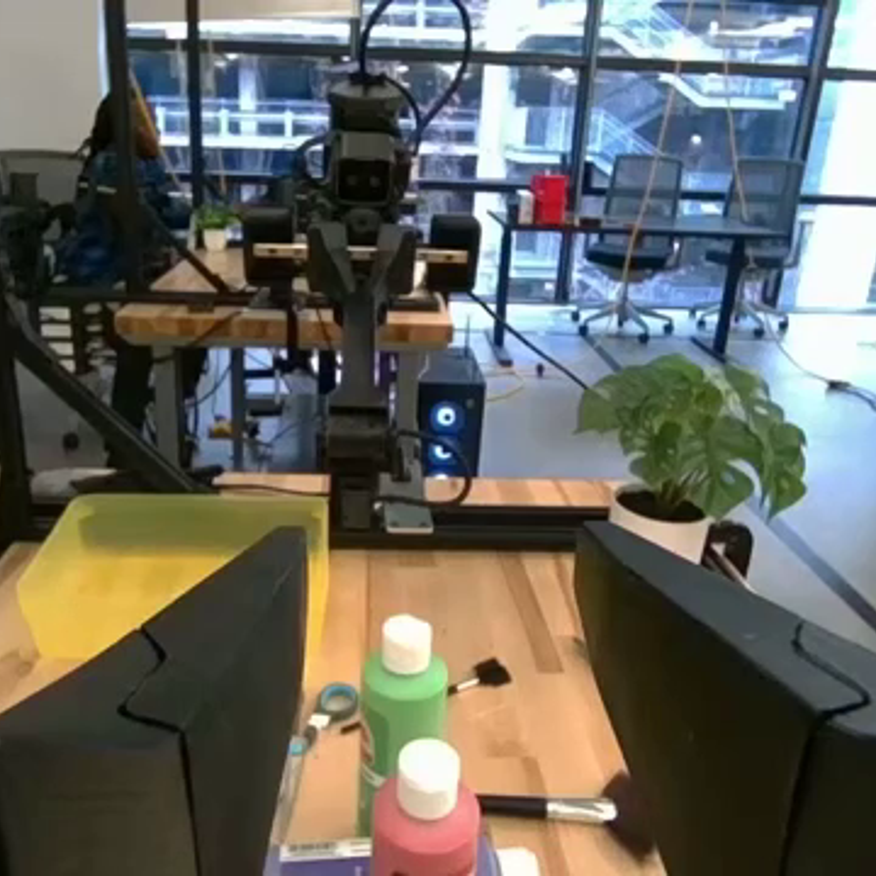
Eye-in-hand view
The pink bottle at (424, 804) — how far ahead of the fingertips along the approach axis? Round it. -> 7 inches
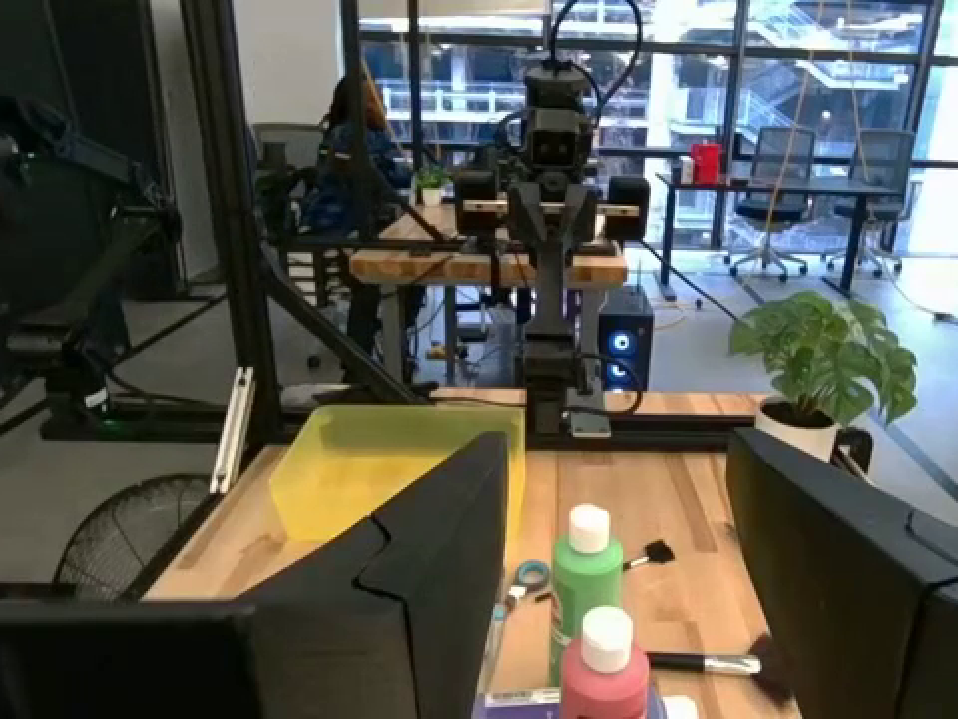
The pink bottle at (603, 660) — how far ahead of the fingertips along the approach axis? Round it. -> 7 inches
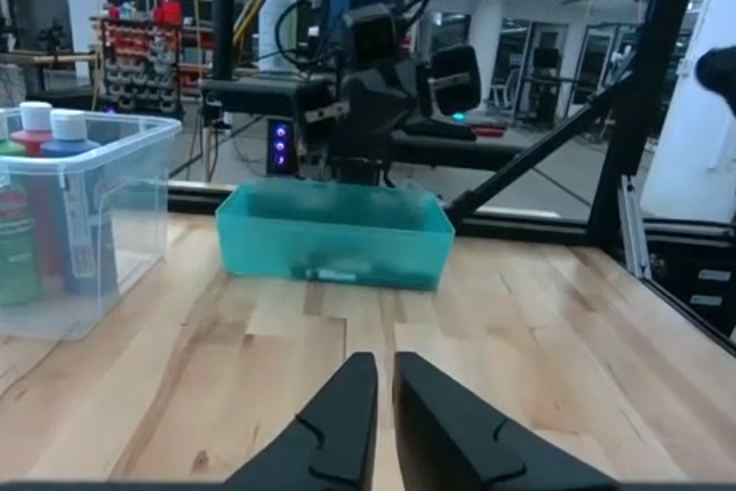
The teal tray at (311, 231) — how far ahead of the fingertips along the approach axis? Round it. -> 17 inches
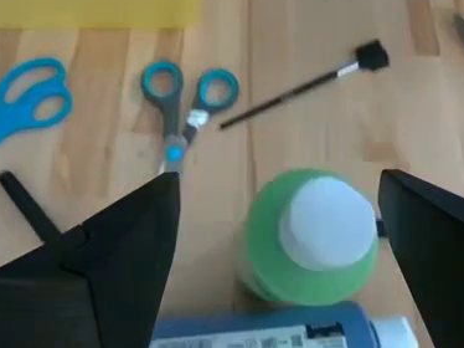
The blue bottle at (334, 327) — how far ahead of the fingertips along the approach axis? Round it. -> 3 inches
